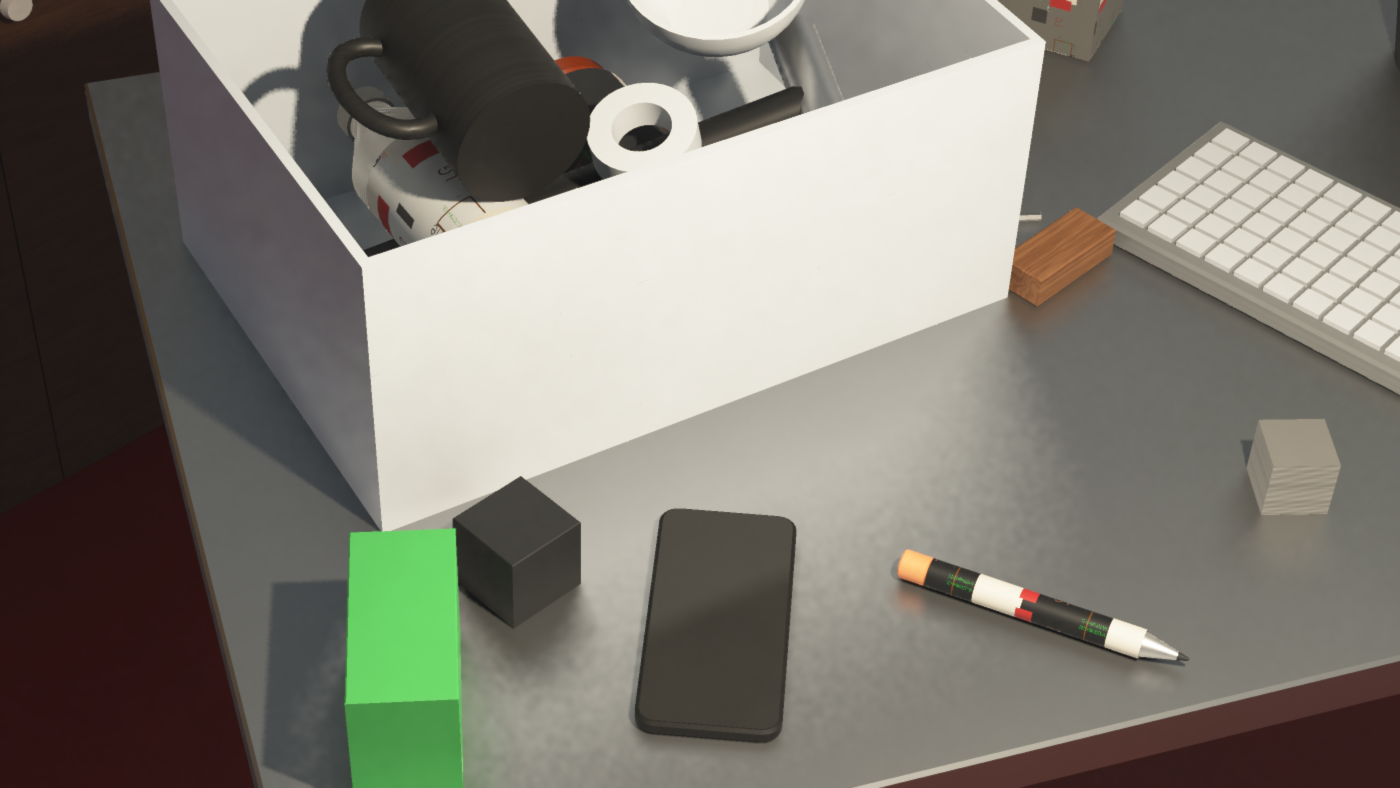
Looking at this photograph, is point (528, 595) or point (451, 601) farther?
point (528, 595)

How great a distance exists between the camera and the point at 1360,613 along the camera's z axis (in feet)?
3.983

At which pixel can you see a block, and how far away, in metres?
(1059, 255), 1.381 metres

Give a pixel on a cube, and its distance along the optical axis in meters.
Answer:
(518, 551), 1.167 meters

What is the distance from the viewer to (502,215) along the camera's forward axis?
1150 millimetres

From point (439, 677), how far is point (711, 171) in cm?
28.5

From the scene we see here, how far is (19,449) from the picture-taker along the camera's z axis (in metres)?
2.421

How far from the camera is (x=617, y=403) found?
126.6 centimetres

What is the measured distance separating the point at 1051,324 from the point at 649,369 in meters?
0.243

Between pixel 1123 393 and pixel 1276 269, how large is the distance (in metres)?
0.130

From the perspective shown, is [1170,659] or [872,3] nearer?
[1170,659]

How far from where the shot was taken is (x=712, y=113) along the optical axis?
1.497m

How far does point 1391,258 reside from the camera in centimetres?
139.2

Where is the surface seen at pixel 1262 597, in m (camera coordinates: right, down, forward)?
(0.275, 0.099, 1.220)

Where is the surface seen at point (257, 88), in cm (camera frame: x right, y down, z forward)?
(-24.0, -16.5, 135.1)

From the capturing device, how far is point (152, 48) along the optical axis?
2.280 metres

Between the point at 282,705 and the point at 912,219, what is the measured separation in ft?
1.348

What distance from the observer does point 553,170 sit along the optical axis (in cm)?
125.6

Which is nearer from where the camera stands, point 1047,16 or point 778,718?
point 778,718
